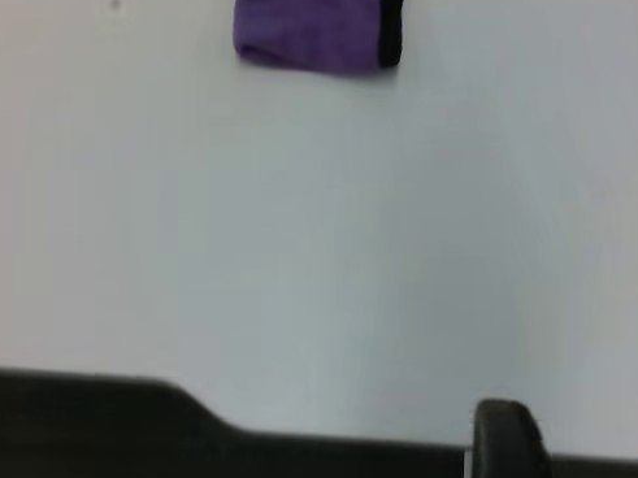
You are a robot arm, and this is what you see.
The image puts pixel (571, 86) at a depth of 0.48 m.
Looking through the camera, pixel (77, 351) is about 0.45 m away.
The z-distance from the camera to pixel (481, 34) is 0.50 m.
The camera is separated from pixel (374, 370) by 0.44 m.
The real-world distance between pixel (599, 276) and pixel (571, 86) is approximately 0.12 m.
Pixel (481, 34) and pixel (620, 75) sit about 0.09 m from each other.
The camera is separated from pixel (620, 75) by 0.48 m.
The vector from pixel (77, 351) to pixel (516, 137) has a length of 0.29 m.
